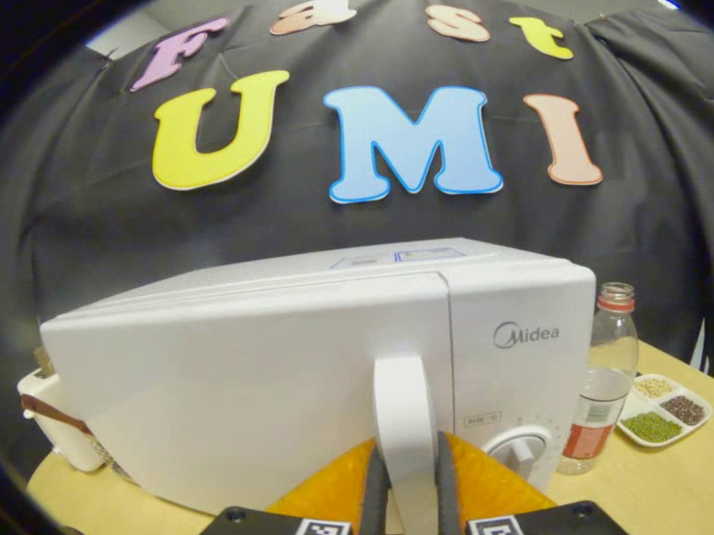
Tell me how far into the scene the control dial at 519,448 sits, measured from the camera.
It's roughly 12.1 centimetres from the lens.
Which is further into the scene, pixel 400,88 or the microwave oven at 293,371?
Pixel 400,88 is more distant.
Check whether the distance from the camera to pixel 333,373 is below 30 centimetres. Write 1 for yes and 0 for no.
1
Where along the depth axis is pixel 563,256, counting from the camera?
I'd estimate 54.5 centimetres.
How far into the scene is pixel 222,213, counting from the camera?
Somewhere near 59.9 centimetres.
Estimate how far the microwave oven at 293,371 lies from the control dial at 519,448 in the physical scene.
That's roughly 13.0 centimetres.
